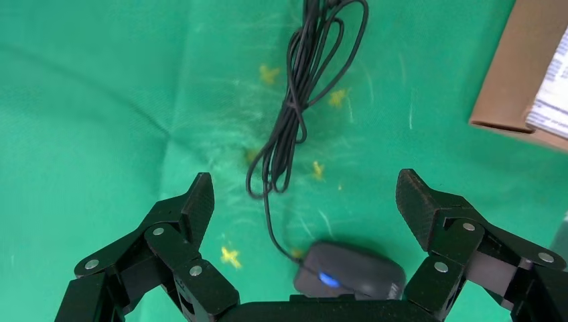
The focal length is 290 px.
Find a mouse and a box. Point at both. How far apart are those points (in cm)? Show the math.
Mouse: pixel (343, 268), depth ≈ 25.8 cm
Box: pixel (537, 23), depth ≈ 22.3 cm
Difference across the image ≈ 24.5 cm
Depth difference = 25.8 − 22.3 = 3.5 cm
Straight-line distance = √(difference across the image² + depth difference²) = √(24.5² + 3.5²) = 24.7 cm
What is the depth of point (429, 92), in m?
0.247
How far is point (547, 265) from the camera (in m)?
0.087
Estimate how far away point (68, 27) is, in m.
0.172
